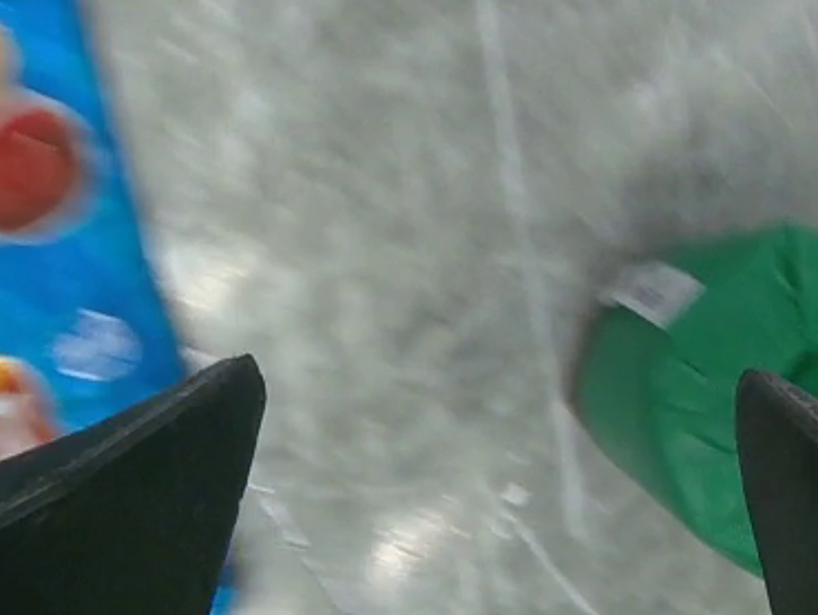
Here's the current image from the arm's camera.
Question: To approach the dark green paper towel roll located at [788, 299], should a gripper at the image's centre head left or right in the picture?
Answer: right

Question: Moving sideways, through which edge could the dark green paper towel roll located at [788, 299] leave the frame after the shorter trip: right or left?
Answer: right

